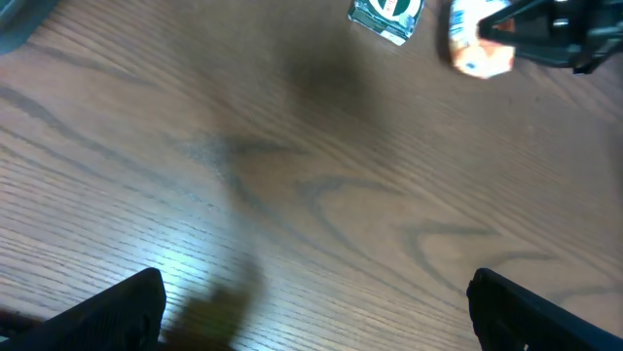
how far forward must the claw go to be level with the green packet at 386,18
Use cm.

Around 25.5 cm

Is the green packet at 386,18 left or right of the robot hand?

Right

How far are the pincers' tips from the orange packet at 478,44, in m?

Around 0.286 m

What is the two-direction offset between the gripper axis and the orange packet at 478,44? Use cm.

Right: 15.0 cm, up: 5.4 cm

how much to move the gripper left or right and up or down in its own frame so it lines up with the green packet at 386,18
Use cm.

Right: 6.8 cm, up: 7.6 cm

